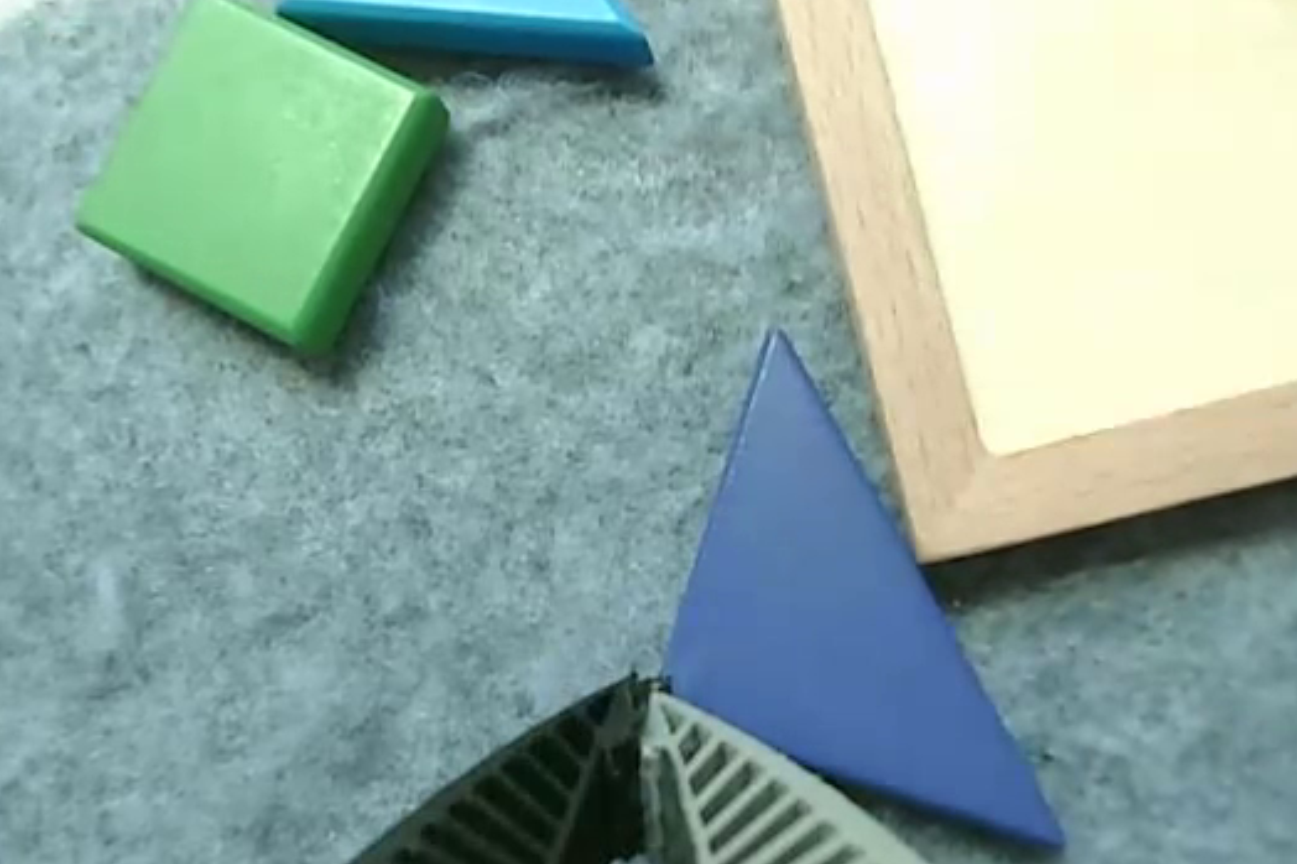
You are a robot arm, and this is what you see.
Relative to where the green square is in the frame, is the blue triangle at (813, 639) up or down?

Down.

At a 9 centimetres opening, is the green square narrow enough for the gripper fingers? Yes or no?

Yes.

Compared to the green square, is the blue triangle more to the left or to the right in this photo?

Right.

